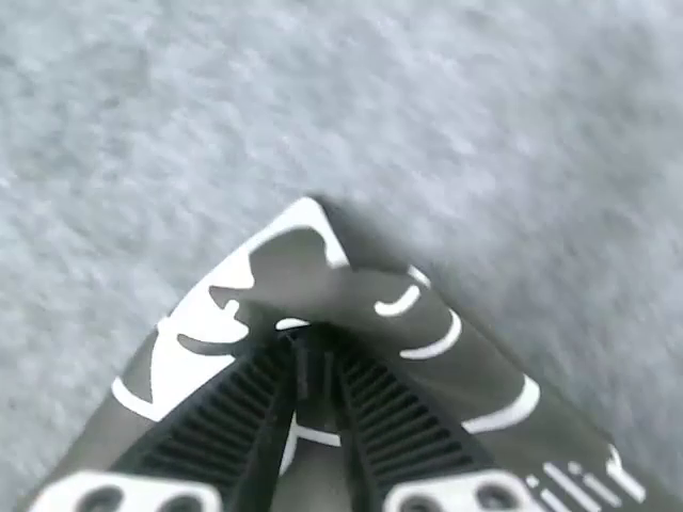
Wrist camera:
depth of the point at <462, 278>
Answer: roughly 12.9 centimeters
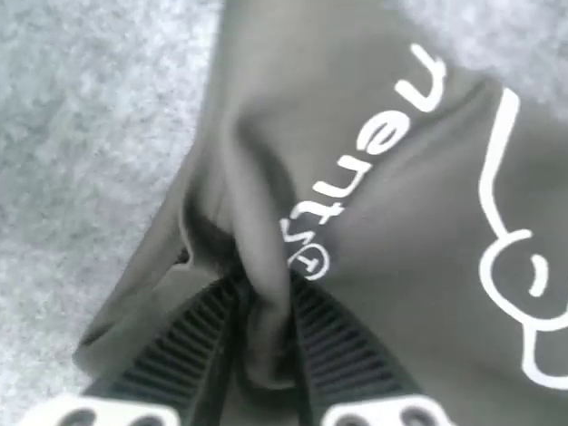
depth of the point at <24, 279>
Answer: roughly 12.9 centimeters
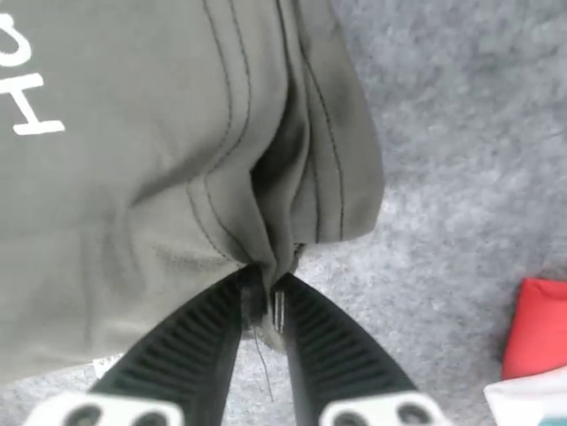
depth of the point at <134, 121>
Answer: roughly 13.2 centimeters
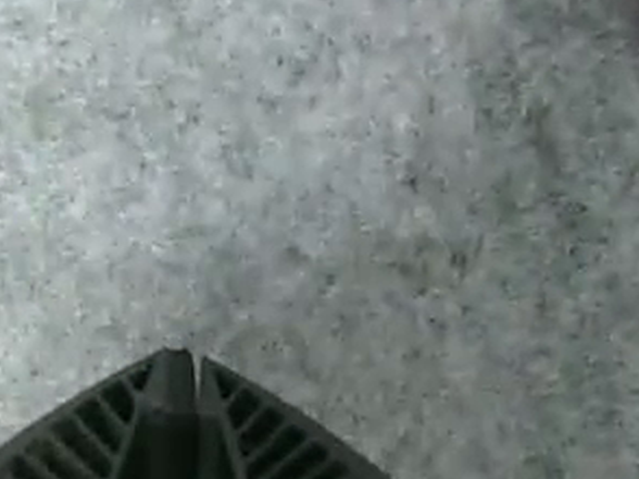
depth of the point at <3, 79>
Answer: roughly 13.8 centimeters
